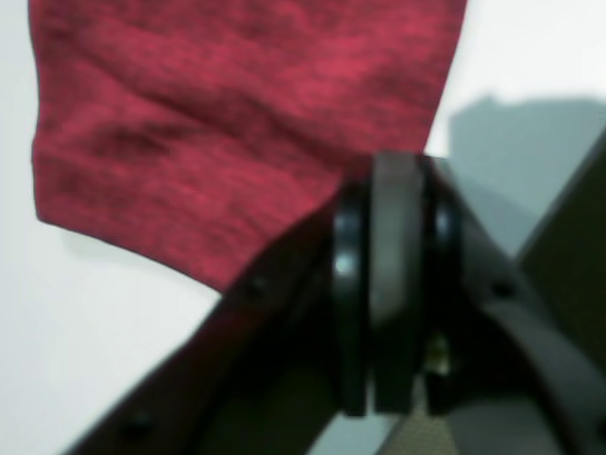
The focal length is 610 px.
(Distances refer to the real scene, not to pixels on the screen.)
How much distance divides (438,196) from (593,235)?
724 mm

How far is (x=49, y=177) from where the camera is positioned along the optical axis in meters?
0.19

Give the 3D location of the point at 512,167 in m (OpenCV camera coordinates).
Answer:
(0.049, -0.014, 0.135)

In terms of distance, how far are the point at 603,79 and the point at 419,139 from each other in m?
0.04

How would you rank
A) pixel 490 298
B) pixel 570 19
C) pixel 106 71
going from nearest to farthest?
pixel 490 298 → pixel 570 19 → pixel 106 71

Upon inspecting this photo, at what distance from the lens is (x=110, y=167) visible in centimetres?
18.3

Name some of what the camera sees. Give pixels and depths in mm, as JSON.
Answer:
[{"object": "sleeve cuff", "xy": [205, 190], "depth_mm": 171}]

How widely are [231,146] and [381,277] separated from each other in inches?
3.46

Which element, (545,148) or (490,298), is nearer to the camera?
(490,298)

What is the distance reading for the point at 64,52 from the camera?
7.25 inches

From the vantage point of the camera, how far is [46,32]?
18.6 centimetres

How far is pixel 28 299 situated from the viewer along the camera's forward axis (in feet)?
0.74

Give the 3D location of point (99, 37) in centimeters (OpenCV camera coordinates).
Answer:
(-5.4, -5.2, 17.7)

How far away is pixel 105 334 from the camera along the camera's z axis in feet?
0.69

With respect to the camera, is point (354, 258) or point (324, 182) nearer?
point (354, 258)

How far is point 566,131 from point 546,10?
0.03 m

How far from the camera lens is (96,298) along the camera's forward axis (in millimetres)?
207

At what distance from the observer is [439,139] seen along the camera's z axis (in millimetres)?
140
